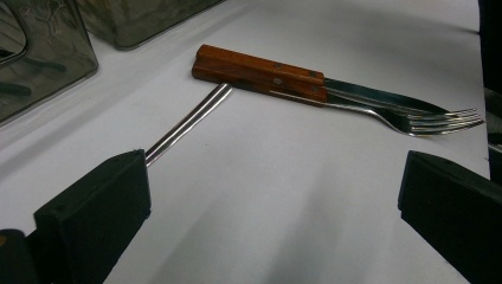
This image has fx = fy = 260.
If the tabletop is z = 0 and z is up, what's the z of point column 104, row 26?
~1.6 cm
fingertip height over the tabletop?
~3.1 cm
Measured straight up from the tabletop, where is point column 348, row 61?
~0.0 cm
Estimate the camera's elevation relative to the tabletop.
~12.0 cm
